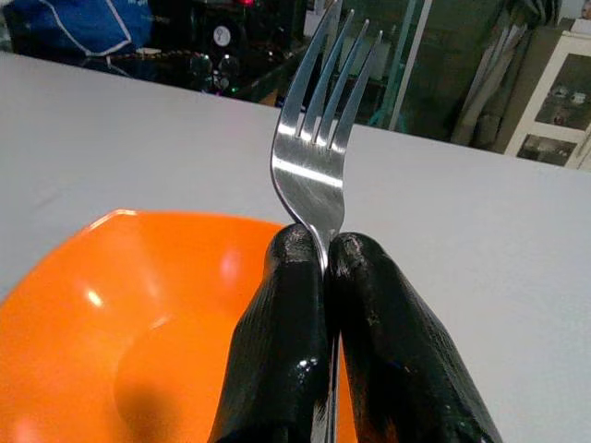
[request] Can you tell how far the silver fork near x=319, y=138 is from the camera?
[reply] 12 cm.
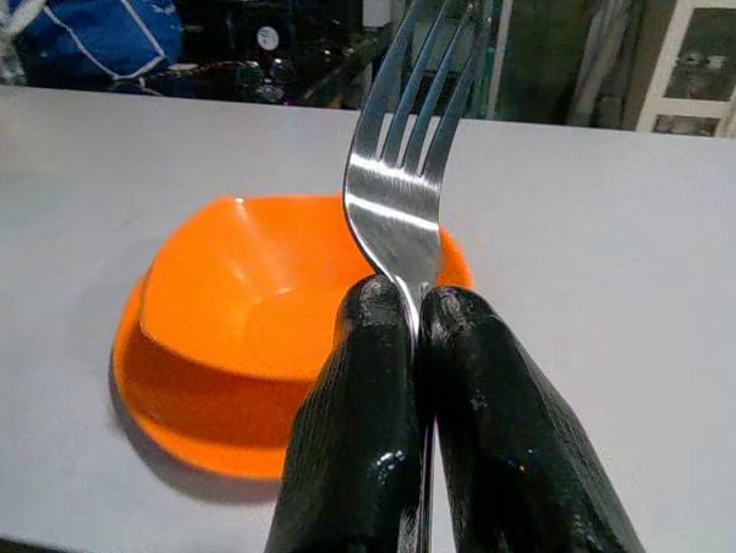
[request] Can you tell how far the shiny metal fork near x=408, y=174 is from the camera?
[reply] 12 cm.
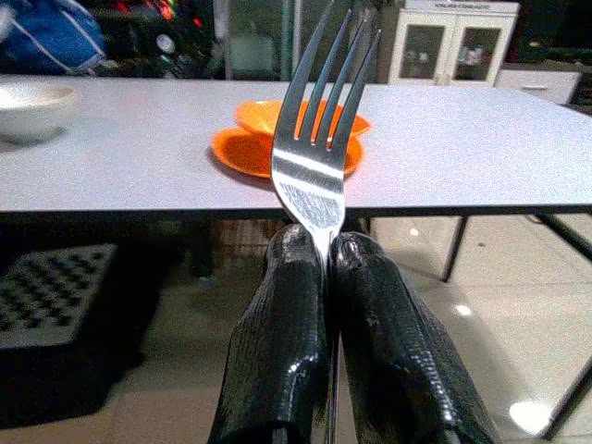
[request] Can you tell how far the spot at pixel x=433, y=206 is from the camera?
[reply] 41 cm.
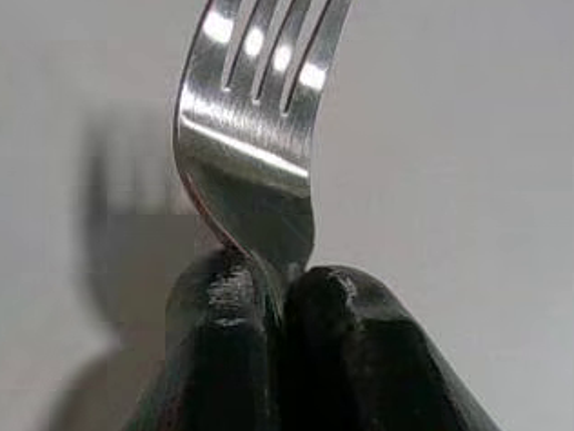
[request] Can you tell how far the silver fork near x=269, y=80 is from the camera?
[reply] 12 cm.
